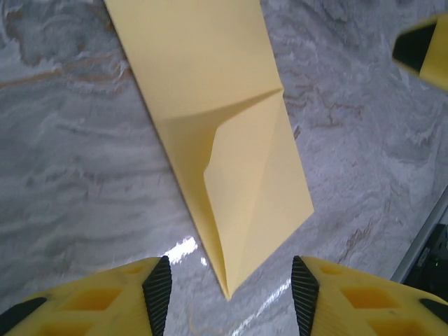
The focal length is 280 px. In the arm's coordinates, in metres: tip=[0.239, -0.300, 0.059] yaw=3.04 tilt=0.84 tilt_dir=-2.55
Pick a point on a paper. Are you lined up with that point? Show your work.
Paper: pixel (224, 140)
Going straight down, the gripper lands at: (167, 247)
Gap right in the picture: about 0.033 m
Gap up in the picture: about 0.053 m
Picture right, in the arm's axes = (cos(yaw), sin(yaw)) = (cos(3.04), sin(3.04)) = (-0.995, 0.101)
Picture up, in the arm's axes = (-sin(yaw), cos(yaw)) = (-0.101, -0.995)
Move = gap right * picture right + gap up * picture up = 0.033 * (-0.995, 0.101) + 0.053 * (-0.101, -0.995) = (-0.038, -0.049) m
Goal = tip + move = (0.239, -0.300) + (-0.038, -0.049) = (0.201, -0.349) m
Length of the move = sqrt((-0.038)^2 + (-0.049)^2) = 0.062 m
Lined up (within 0.02 m)? 0.062 >= 0.02, so no
